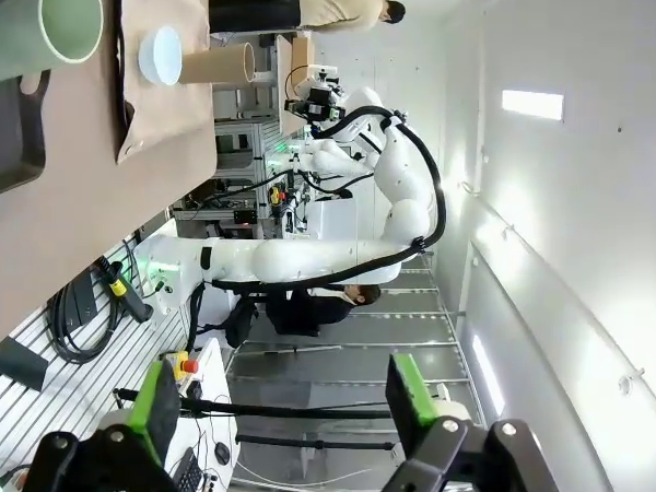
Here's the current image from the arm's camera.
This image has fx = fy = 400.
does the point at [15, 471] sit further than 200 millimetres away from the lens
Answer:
yes
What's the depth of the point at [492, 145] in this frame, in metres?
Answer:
approx. 3.435 metres
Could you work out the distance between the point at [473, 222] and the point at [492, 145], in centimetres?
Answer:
approx. 83.5 centimetres
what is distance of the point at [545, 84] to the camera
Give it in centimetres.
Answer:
approx. 242.5 centimetres
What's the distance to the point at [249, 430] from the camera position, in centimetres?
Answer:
approx. 321.5 centimetres
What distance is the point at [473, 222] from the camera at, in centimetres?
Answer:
approx. 389.9 centimetres
